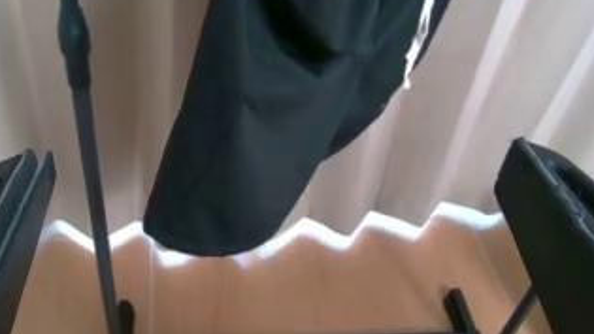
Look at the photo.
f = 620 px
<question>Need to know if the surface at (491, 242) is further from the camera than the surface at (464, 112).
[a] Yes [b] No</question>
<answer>a</answer>
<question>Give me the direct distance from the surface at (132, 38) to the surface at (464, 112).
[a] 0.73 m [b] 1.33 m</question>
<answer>a</answer>
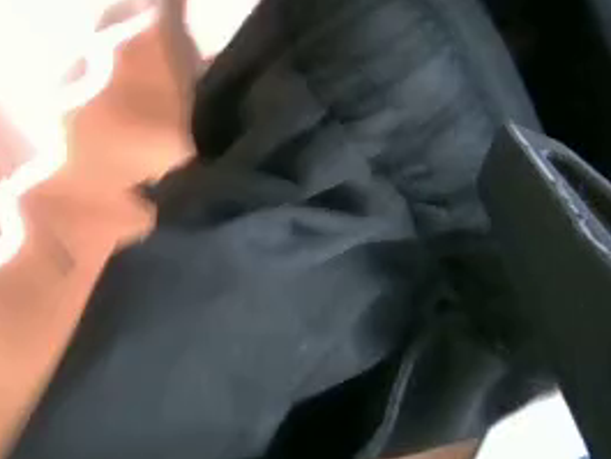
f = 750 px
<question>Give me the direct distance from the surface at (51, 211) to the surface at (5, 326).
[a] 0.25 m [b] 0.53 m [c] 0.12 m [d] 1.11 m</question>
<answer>a</answer>
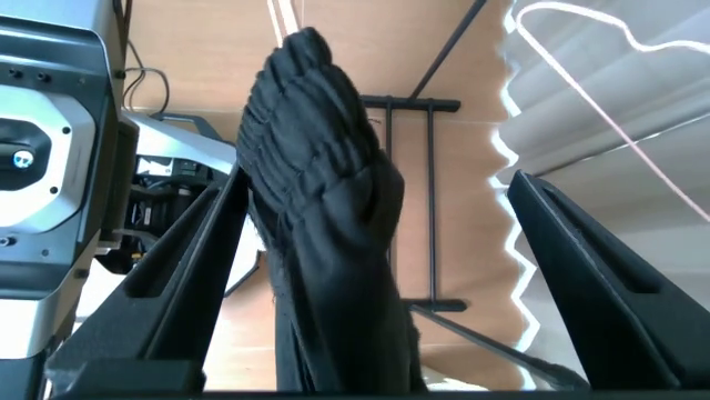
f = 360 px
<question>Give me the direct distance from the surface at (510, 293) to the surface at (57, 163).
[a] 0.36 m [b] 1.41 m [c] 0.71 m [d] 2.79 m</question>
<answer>b</answer>
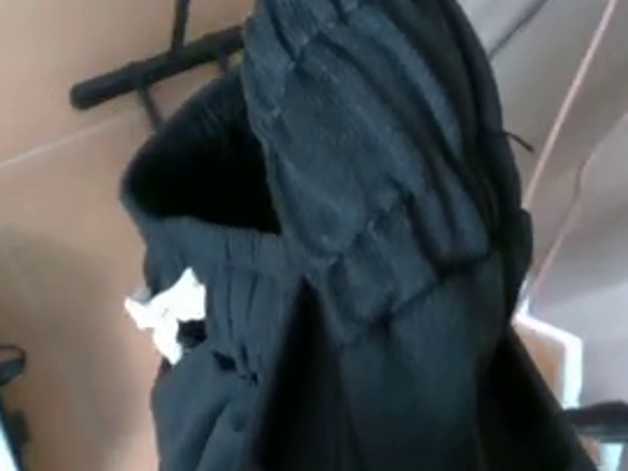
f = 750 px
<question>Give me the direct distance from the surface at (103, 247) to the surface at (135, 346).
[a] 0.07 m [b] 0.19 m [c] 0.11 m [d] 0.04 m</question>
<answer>b</answer>
